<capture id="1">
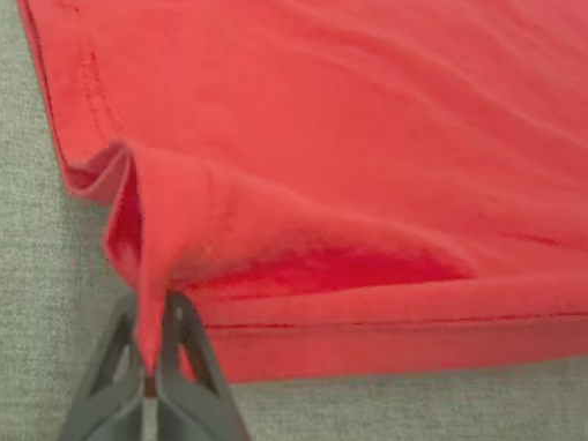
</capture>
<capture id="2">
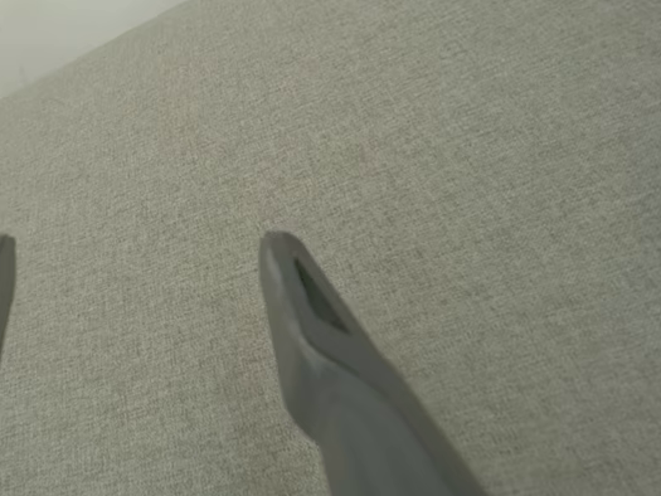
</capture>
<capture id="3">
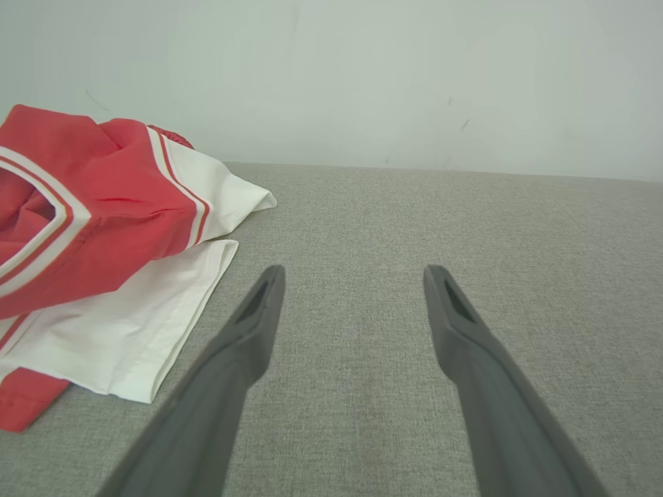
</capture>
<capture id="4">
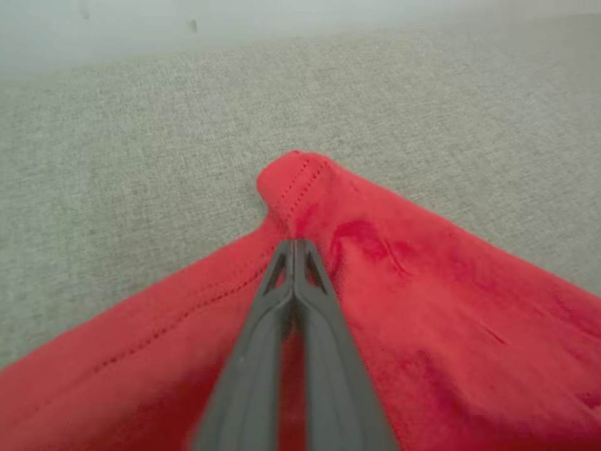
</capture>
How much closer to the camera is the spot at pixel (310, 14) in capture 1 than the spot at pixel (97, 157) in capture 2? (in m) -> 0.059 m.
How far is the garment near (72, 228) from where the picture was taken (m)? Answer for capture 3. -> 0.183 m.
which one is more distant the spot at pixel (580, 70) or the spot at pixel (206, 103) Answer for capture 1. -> The spot at pixel (580, 70).
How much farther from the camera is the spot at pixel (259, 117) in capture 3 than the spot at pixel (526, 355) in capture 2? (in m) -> 0.348 m.
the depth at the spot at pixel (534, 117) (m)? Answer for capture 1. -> 0.251 m.
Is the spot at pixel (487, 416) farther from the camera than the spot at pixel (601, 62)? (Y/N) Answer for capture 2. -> N.
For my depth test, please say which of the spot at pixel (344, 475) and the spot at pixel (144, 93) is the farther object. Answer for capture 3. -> The spot at pixel (144, 93).
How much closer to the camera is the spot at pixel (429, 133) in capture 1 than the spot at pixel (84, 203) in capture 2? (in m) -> 0.050 m.
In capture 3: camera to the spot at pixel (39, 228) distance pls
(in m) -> 0.184 m.
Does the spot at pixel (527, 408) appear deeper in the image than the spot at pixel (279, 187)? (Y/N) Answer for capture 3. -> N.
